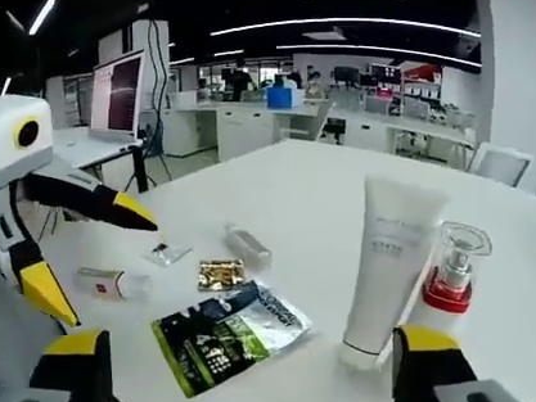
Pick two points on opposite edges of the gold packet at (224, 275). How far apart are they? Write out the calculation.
Actual size ~ 6.5 cm
Endpoints: (198, 275), (244, 275)
Size in the image = 244 - 198 = 46 px
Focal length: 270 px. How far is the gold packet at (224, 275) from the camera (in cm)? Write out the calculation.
Distance from the camera = focal length * actual size / size in the image = 270 * 6.5 / 46 = 38.2 cm
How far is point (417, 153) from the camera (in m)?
3.752
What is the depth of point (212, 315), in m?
0.297
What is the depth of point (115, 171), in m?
1.922
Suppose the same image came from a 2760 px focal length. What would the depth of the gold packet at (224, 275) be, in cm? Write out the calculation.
Distance from the camera = focal length * actual size / size in the image = 2760 * 6.5 / 46 = 390.0 cm
